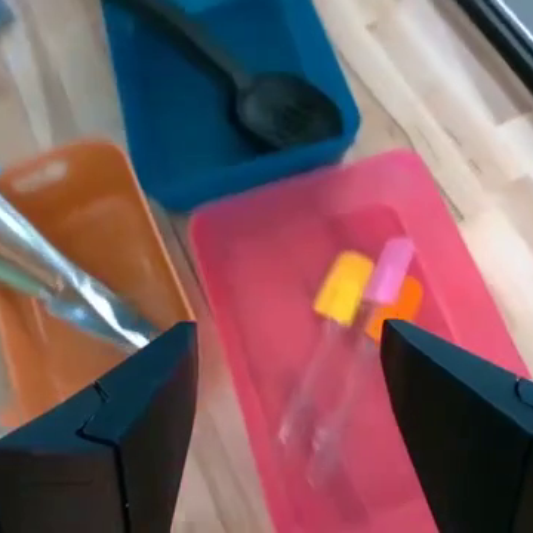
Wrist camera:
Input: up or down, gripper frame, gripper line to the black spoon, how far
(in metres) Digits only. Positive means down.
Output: -0.029
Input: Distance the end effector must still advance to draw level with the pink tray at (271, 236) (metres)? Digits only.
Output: 0.306
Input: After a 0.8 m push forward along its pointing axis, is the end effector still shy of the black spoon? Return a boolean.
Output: False
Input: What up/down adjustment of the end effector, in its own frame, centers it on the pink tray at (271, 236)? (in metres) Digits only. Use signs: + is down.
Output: 0.071
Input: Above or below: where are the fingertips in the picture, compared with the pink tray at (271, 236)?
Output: Below
